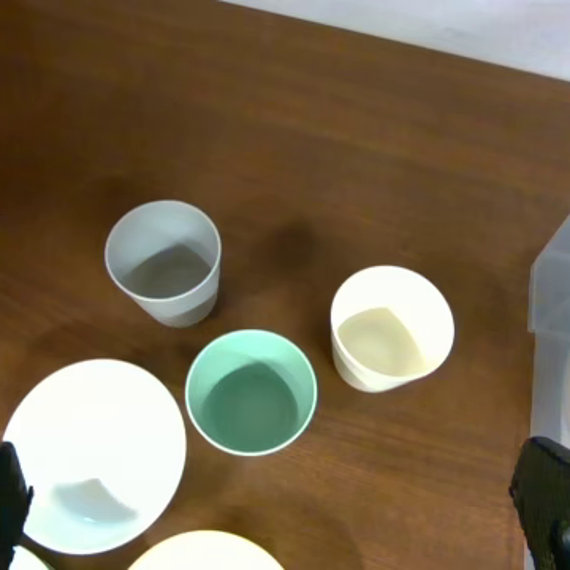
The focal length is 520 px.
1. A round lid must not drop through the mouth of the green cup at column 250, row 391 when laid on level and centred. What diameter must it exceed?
7.1 cm.
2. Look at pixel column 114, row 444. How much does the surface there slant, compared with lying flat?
9 degrees.
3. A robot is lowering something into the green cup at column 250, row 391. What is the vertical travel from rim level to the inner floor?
7.6 cm.
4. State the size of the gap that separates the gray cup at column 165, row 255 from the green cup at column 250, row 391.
3.5 cm.
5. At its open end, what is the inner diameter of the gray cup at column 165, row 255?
7.1 cm.
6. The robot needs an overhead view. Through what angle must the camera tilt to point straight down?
25 degrees.
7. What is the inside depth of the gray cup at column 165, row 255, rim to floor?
8.5 cm.
